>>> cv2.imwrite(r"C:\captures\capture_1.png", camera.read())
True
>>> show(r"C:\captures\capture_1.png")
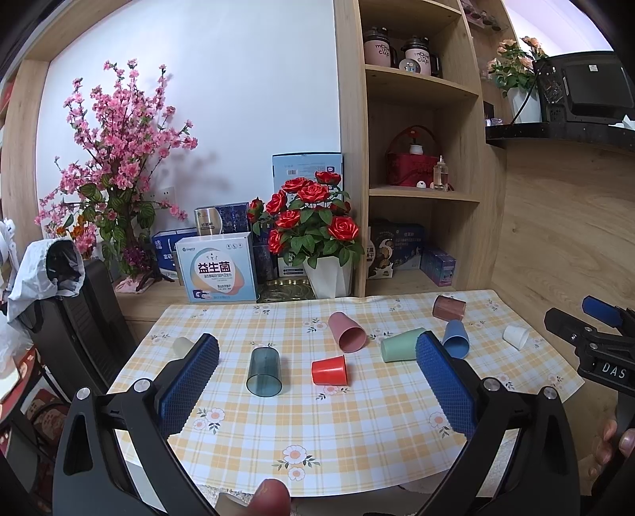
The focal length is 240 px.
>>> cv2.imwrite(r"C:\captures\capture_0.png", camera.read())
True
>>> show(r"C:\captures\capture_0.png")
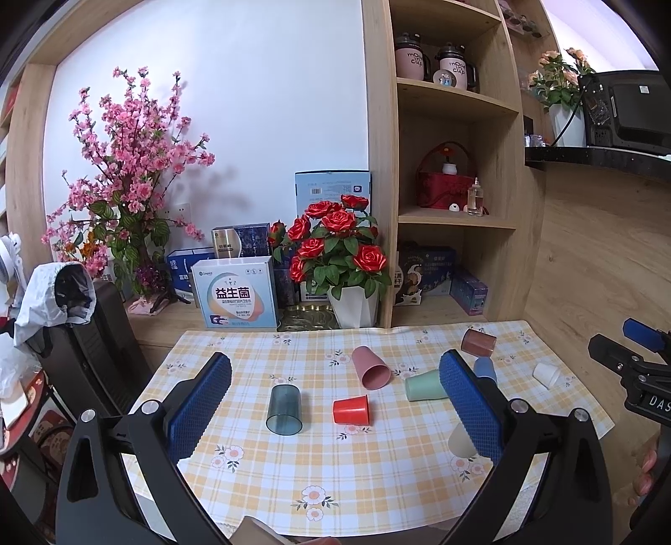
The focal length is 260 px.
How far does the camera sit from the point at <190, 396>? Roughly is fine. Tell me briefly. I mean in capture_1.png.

Roughly 3 in.

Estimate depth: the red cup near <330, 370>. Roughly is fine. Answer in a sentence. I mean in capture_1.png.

It's roughly 17 in from the lens.

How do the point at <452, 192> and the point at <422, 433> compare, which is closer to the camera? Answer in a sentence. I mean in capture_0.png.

The point at <422, 433> sits closer.

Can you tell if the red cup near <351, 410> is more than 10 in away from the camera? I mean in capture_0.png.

yep

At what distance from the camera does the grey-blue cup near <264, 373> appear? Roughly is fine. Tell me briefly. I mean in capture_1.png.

Estimated at 16 in.

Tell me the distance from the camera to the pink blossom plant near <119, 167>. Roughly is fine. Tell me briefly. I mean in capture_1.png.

Around 25 in.

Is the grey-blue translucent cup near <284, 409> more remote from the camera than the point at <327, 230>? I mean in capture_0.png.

nope

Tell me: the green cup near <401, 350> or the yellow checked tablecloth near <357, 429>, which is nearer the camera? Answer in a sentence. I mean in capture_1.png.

I'd say the yellow checked tablecloth.

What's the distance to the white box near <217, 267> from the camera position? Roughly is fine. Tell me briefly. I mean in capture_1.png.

Looks like 31 in.

